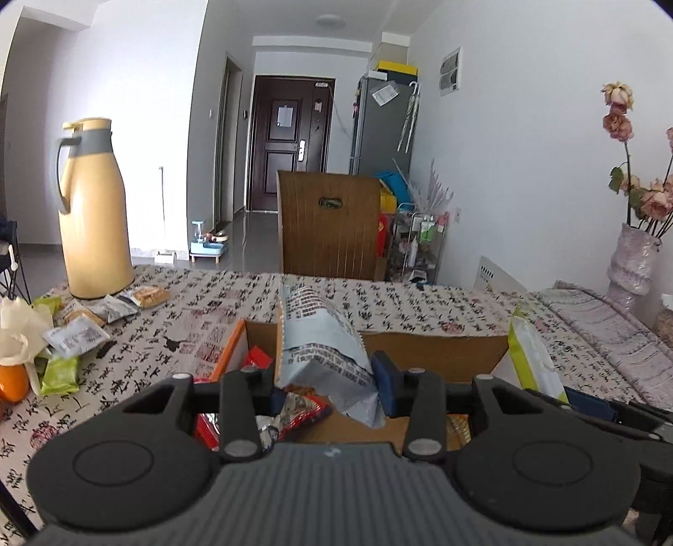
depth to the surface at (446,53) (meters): 1.9
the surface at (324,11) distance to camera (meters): 2.6
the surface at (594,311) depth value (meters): 0.6
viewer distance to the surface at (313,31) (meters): 3.2
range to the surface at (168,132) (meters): 2.2
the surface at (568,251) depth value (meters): 0.9
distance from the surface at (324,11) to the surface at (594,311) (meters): 3.8
